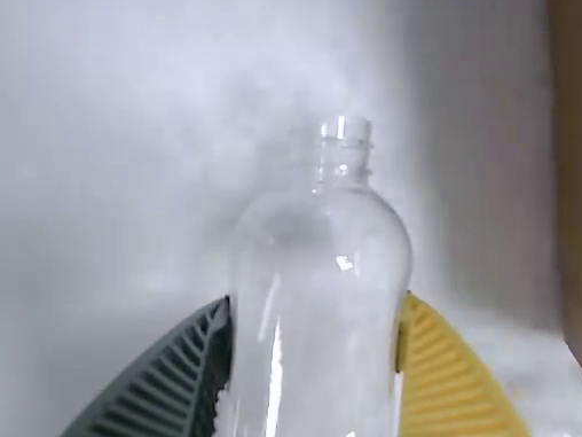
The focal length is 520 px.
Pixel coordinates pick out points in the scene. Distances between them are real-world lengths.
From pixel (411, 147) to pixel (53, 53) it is 4 inches.
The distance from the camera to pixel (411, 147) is 6 inches.
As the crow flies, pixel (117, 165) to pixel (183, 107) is 1 inch.
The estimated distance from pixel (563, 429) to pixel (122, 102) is 7 inches.
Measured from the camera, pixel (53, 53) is 5 inches away.
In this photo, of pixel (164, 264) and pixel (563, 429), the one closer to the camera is pixel (164, 264).
